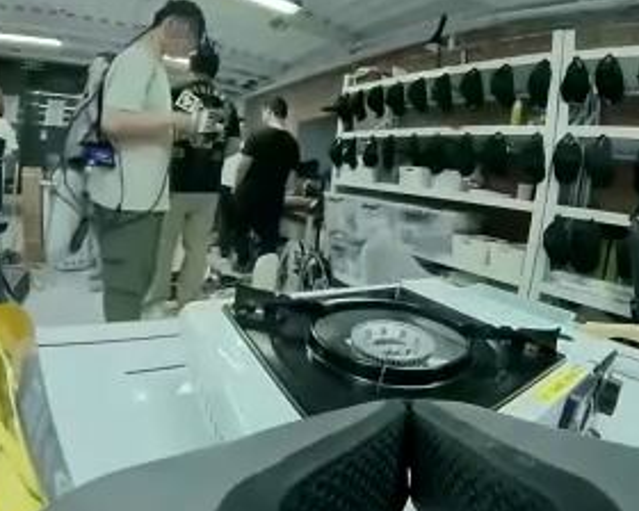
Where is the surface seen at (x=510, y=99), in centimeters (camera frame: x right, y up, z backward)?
(111.6, 95.3, -173.4)

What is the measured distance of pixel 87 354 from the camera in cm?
35.9

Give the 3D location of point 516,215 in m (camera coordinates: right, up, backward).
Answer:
(1.440, 0.288, -2.243)

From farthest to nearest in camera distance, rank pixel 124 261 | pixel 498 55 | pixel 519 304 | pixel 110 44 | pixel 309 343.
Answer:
pixel 110 44 > pixel 498 55 > pixel 124 261 > pixel 519 304 > pixel 309 343

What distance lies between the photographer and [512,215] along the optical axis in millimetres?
2270

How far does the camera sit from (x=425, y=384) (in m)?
0.210

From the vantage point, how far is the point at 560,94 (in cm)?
145.8

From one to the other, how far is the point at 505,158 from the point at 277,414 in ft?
6.793

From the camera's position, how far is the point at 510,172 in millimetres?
1838

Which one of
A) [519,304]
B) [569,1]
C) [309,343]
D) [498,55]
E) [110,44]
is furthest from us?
[110,44]

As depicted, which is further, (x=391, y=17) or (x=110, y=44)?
(x=110, y=44)

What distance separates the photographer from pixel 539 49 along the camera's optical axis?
2063mm

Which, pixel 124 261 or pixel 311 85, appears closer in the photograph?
pixel 124 261

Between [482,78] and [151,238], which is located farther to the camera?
[482,78]

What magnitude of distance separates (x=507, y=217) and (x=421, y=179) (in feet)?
2.391

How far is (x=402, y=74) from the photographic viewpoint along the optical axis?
257.6 cm

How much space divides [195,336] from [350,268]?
9.305 ft

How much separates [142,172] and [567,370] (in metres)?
1.510

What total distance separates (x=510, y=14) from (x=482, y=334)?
305.3cm

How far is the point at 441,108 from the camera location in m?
2.171

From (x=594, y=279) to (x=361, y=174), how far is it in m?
2.003

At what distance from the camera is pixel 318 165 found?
4.119 meters

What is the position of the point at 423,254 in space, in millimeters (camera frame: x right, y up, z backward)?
(725, 4, -2350)
